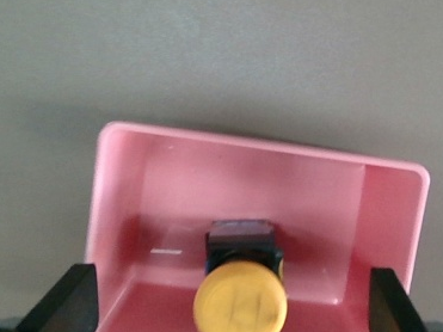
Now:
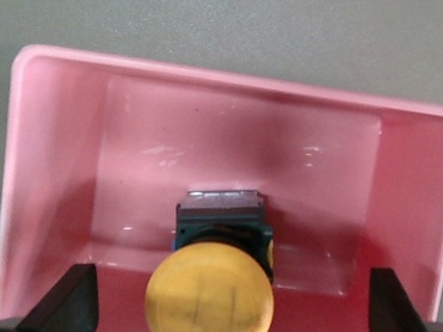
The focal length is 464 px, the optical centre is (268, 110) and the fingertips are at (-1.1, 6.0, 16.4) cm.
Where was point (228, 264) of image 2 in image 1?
[254, 277]
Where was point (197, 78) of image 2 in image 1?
[226, 142]
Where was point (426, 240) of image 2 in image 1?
[397, 257]
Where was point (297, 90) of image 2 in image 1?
[300, 150]
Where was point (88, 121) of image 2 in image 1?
[138, 168]
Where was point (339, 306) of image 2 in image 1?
[334, 310]
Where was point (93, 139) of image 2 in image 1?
[140, 180]
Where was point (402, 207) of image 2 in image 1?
[380, 233]
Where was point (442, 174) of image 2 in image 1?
[407, 210]
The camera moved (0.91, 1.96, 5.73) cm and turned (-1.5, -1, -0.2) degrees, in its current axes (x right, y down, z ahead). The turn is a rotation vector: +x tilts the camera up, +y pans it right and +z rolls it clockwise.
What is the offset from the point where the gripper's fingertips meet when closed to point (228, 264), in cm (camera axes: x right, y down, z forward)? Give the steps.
In image 1: (254, 277)
Lens distortion: small
With the camera's turn undone = (254, 277) rotated by (1.5, 1, 0.2) degrees = (262, 263)
Shift in x = 262 − 228 = 34 px
Pixels from centre = 262 − 268 = -6 px
Depth = (focal length × move right − pixels from centre × move ahead) / shift = (464 × 0.91 − (-6) × 5.73) / 34 = (422.24 − (-34.38)) / 34 = 456.62 / 34 = 13.4 cm
Right of the camera = (x − centre x) × depth / focal length = (228 − 268) × 13.4 / 464 = -1.2 cm
Down from the camera = (y − centre y) × depth / focal length = (264 − 110) × 13.4 / 464 = 4.4 cm
From the fingertips = (right, down, depth) − fingertips = (-1.2, 4.4, 13.4) − (-1.1, 6.0, 16.4) = (-0.1, -1.6, -3.0) cm
Is that point where the fingertips would close? no
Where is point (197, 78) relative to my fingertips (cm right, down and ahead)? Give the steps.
In image 1: (226, 142)
Lens distortion: small
With the camera's turn undone = (226, 142) rotated by (1.5, 1, 0.2) degrees = (234, 130)
Shift in y = 130 − 78 = 52 px
Pixels from centre = 130 − 110 = 20 px
Depth = (focal length × move down − pixels from centre × move ahead) / shift = (464 × 1.96 − 20 × 5.73) / 52 = (909.44 − 114.6) / 52 = 794.84 / 52 = 15.3 cm
Right of the camera = (x − centre x) × depth / focal length = (197 − 268) × 15.3 / 464 = -2.3 cm
Down from the camera = (y − centre y) × depth / focal length = (78 − 110) × 15.3 / 464 = -1.1 cm
From the fingertips = (right, down, depth) − fingertips = (-2.3, -1.1, 15.3) − (-1.1, 6.0, 16.4) = (-1.2, -7.1, -1.1) cm
Is that point where the fingertips would close? no
